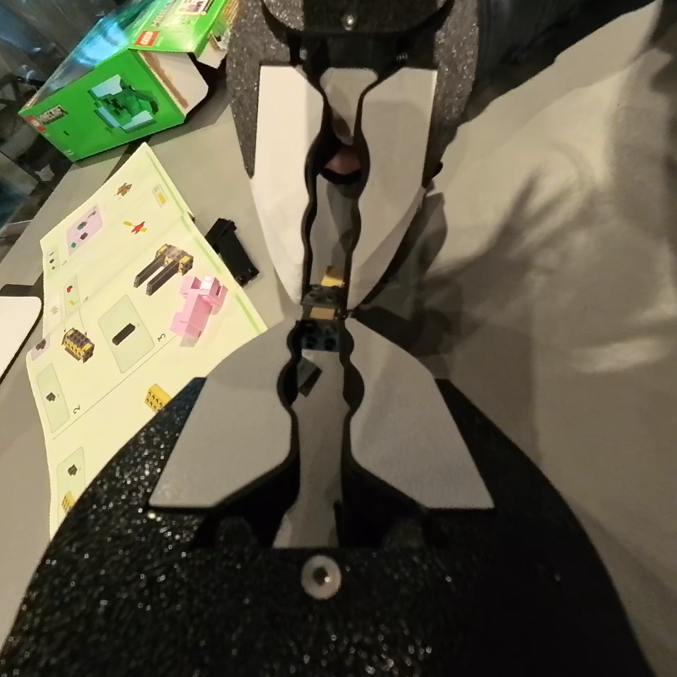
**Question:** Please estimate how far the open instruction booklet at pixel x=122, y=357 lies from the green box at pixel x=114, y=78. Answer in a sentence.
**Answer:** The 3D distance between the open instruction booklet at pixel x=122, y=357 and the green box at pixel x=114, y=78 comes to 12.9 inches.

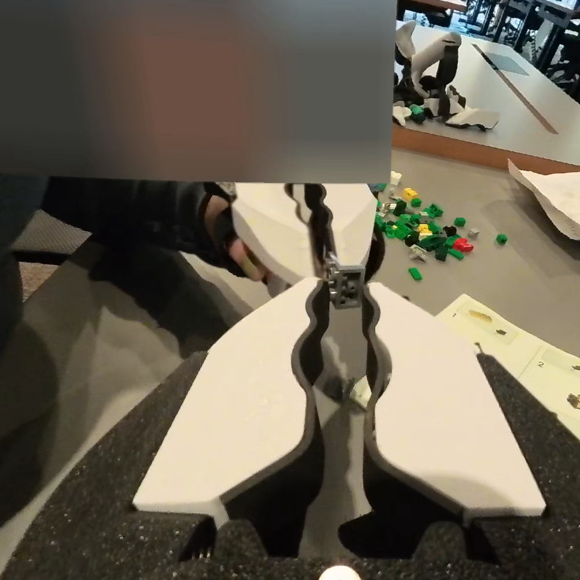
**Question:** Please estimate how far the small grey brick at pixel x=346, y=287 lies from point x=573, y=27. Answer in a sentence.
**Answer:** The 3D distance between the small grey brick at pixel x=346, y=287 and point x=573, y=27 comes to 178.9 inches.

